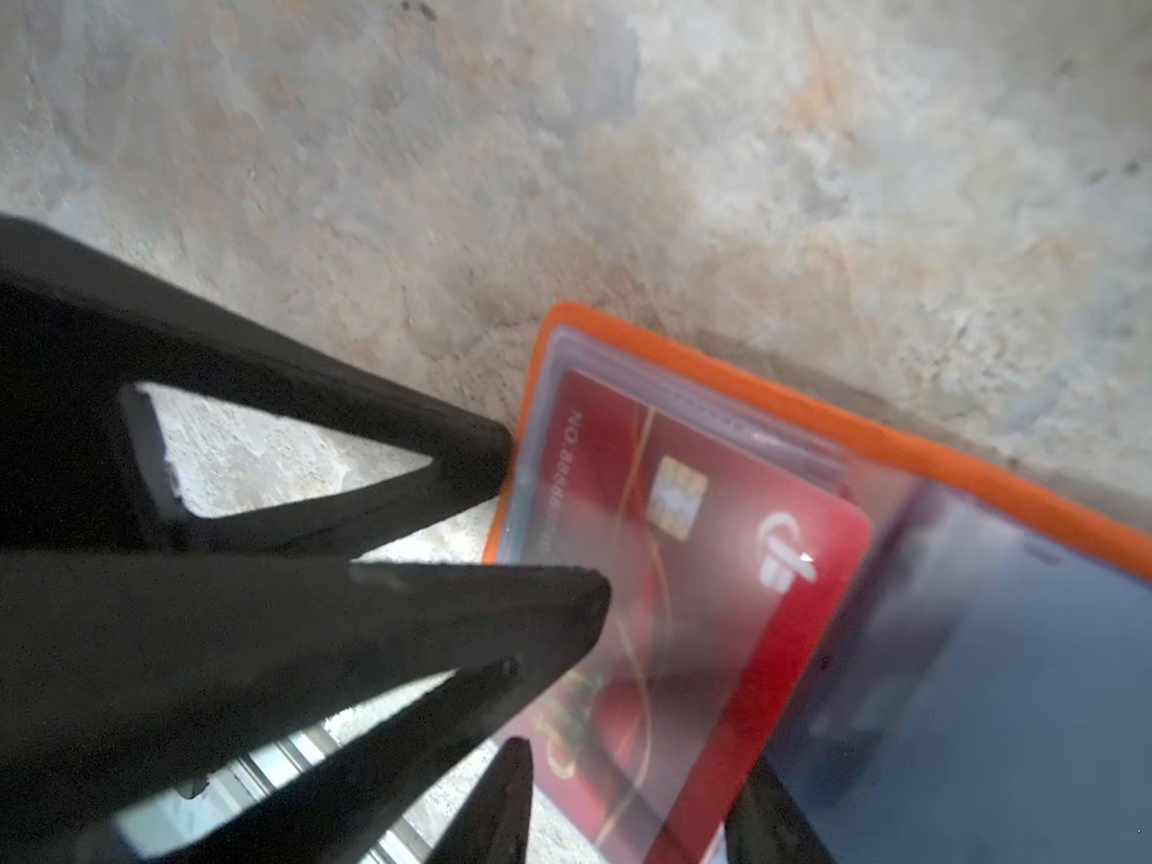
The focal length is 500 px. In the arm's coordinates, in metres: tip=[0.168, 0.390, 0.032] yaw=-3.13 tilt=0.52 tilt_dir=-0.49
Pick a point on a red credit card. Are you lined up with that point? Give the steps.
Red credit card: at (660, 711)
Going straight down, the gripper lands at: (612, 768)
Offset right in the picture ~ 0.010 m
Offset up in the picture ~ 0.016 m
Picture right, in the arm's axes = (cos(yaw), sin(yaw)) = (cos(-3.13), sin(-3.13)) = (-1.000, -0.012)
Picture up, in the arm's axes = (-sin(yaw), cos(yaw)) = (0.012, -1.000)
Move = offset right * picture right + offset up * picture up = 0.010 * (-1.000, -0.012) + 0.016 * (0.012, -1.000) = (-0.010, -0.016) m
Goal = tip + move = (0.168, 0.390) + (-0.010, -0.016) = (0.158, 0.374) m
Length of the move = sqrt((-0.010)**2 + (-0.016)**2) = 0.019 m
Lined up (within 0.02 m)? 0.019 < 0.02, so yes
